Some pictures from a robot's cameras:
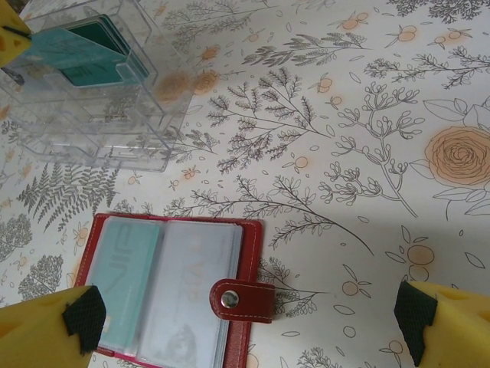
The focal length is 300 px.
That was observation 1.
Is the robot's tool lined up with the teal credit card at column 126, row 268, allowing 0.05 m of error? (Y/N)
N
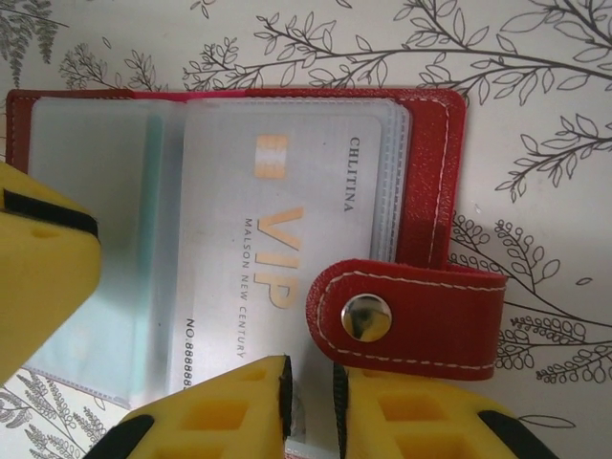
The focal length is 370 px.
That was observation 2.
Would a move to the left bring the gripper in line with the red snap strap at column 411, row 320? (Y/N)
N
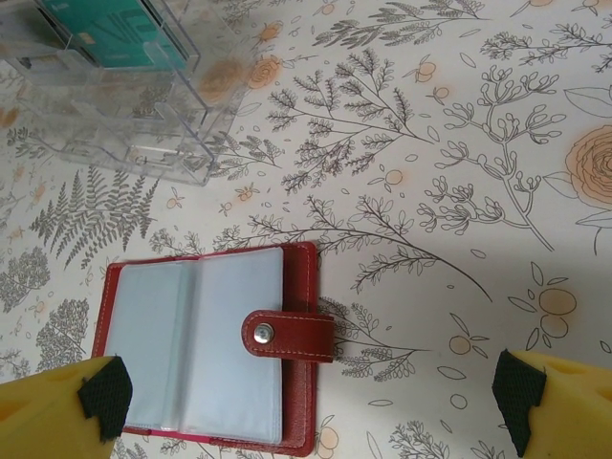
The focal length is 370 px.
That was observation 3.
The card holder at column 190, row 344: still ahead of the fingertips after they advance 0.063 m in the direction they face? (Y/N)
Y
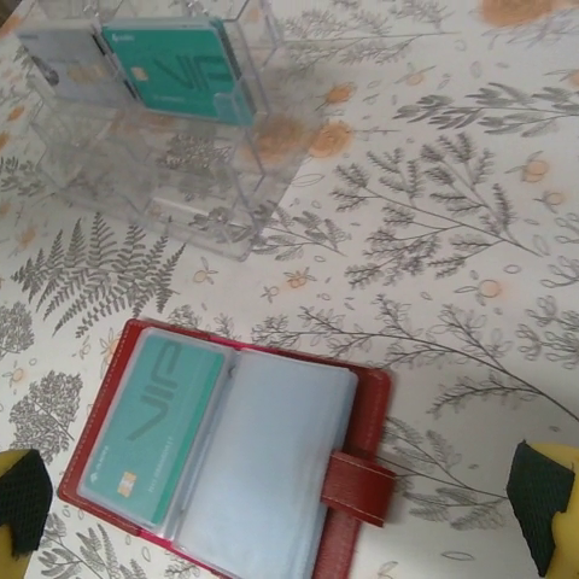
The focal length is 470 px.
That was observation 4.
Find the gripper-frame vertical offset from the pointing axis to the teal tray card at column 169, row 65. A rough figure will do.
0.07 m up
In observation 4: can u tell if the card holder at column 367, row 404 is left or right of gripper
right
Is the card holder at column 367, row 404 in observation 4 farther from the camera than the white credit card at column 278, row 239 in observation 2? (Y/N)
Y
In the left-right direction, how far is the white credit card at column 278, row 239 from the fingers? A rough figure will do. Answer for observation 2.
0.01 m to the left
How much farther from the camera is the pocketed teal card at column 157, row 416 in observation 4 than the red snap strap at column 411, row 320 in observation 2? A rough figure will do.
0.17 m
